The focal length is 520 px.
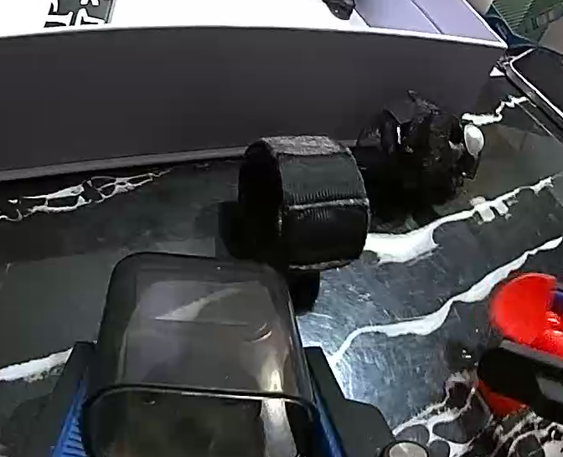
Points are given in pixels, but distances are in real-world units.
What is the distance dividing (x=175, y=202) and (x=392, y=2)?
0.567 ft

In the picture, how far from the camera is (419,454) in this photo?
0.266 feet

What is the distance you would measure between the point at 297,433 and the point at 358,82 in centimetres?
13.1

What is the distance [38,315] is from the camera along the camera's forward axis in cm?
13.6

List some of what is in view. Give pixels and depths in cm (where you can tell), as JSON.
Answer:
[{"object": "open lilac box", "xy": [196, 93], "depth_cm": 16.1}, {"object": "black ribbed ring", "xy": [304, 201]}, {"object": "smoky see-through rectangular case", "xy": [199, 326]}, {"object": "pearl", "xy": [473, 139], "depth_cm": 18.9}, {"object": "propeller", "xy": [550, 317], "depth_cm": 16.0}]

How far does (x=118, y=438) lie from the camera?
3.89 inches

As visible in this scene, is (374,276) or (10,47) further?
(374,276)

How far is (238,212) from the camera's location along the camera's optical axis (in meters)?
0.179

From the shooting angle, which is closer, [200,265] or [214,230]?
[200,265]

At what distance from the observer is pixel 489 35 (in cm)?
20.5

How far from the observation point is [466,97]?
8.60 inches

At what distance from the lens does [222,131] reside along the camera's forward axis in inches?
7.17

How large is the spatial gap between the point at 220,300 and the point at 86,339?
0.053m

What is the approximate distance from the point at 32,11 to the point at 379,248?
0.191 m

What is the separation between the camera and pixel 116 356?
0.090m

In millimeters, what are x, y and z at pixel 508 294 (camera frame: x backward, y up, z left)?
(-160, -22, -77)

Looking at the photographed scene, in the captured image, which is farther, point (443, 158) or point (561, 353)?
point (443, 158)

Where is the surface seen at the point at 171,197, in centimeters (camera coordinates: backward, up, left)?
(-17.5, 1.1, 3.8)
